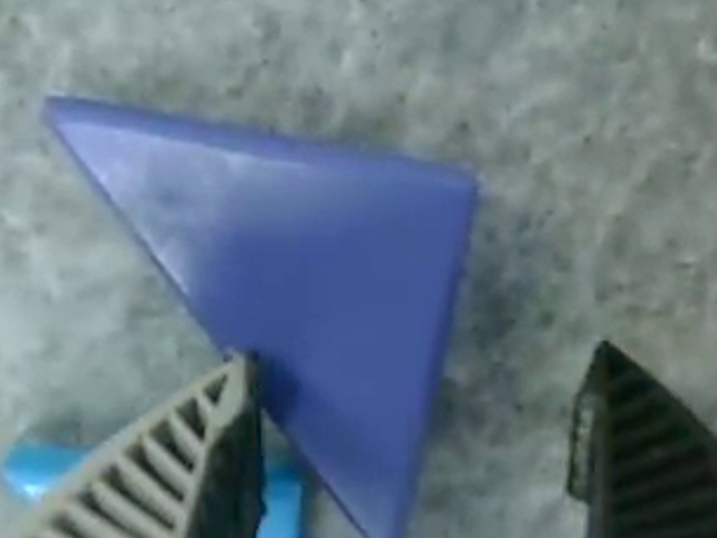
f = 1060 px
Guess how far the dark blue triangle at column 304, row 266 is from the lens. In cm, please. Tell me briefly.

Roughly 10.6 centimeters.

how far is point column 259, row 10 from the dark blue triangle at column 304, row 266 in real life
In cm, please. Tell me briefly.

Straight line: 2.7 centimeters.

From this vantage point, how far off is point column 614, row 104 in cm? Tell me briefly.

11.2 centimeters, roughly.

Measure the straight-line distance from point column 532, row 231 to point column 607, row 128. In cm, please. Tell me briefly.

My estimate is 1.4 centimeters.

Let me check the distance from point column 572, row 212 to point column 473, row 24. In cm, please. Tell me briefly.

Just about 2.3 centimeters.

Is point column 607, row 128 less than 5 centimeters away from where the picture was taken? (Y/N)

N

